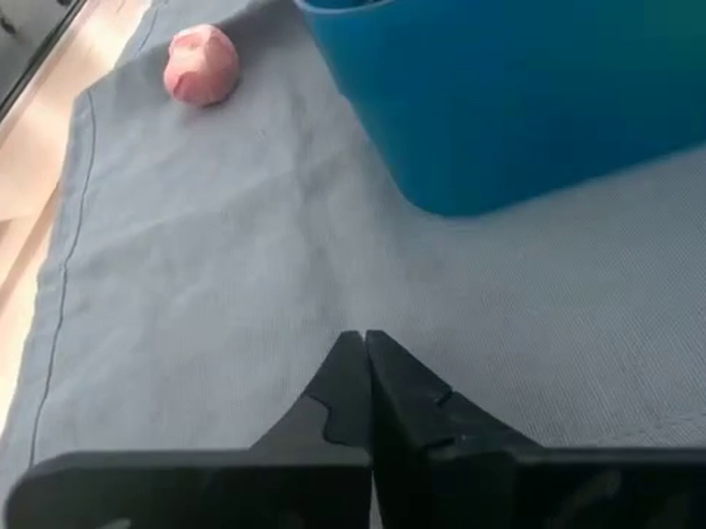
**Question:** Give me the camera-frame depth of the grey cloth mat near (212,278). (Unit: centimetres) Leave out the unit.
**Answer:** 16.2

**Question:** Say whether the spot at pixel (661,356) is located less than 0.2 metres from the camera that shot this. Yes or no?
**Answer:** Yes.

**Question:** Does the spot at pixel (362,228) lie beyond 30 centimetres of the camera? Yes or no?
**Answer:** No.

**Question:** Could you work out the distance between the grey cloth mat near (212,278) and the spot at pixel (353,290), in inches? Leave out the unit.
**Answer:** 2.1

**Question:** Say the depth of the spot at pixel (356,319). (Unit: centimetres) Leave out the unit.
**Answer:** 13.8

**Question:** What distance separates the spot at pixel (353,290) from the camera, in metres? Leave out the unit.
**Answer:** 0.143

